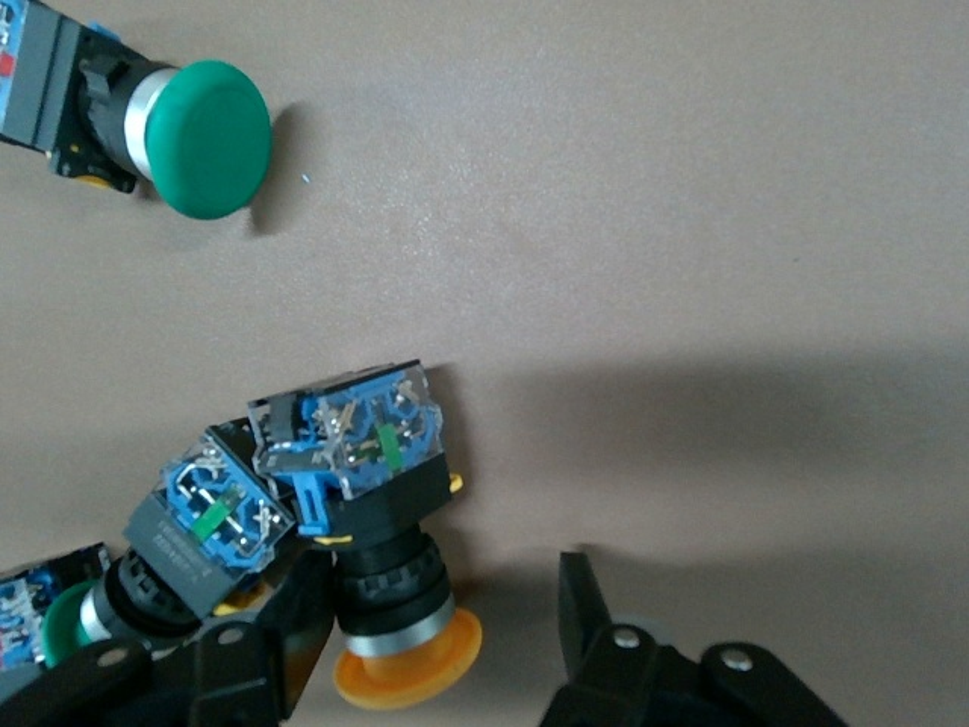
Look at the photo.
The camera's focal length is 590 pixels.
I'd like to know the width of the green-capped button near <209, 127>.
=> About 3.2cm across.
